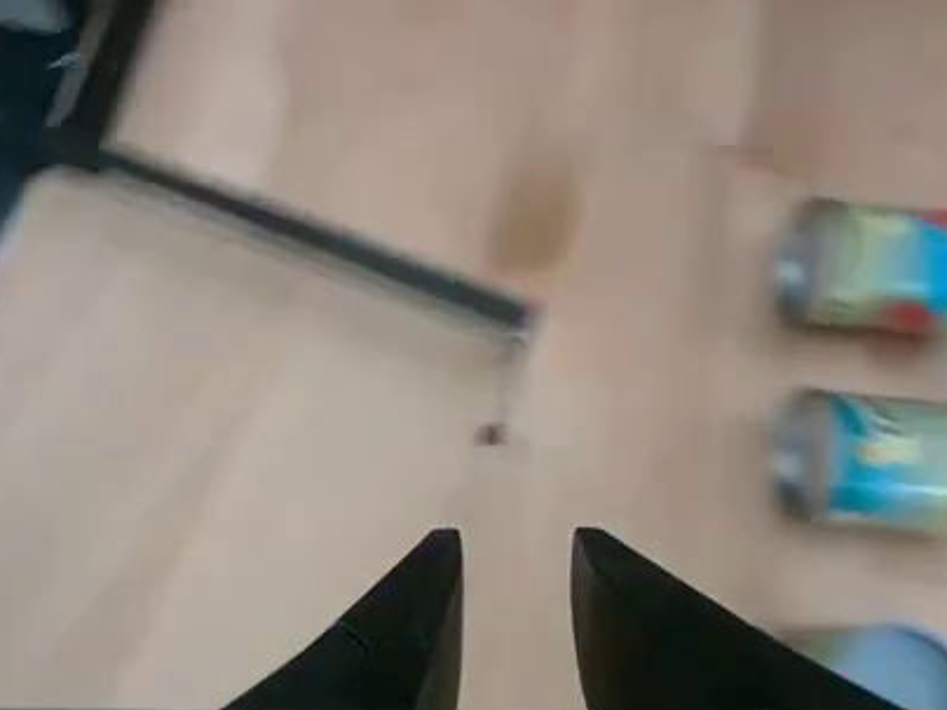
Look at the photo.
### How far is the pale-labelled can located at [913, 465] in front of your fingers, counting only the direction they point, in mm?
225 mm.

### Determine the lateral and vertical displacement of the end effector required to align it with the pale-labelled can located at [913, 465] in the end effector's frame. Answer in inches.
8.1 in right, 3.2 in down.

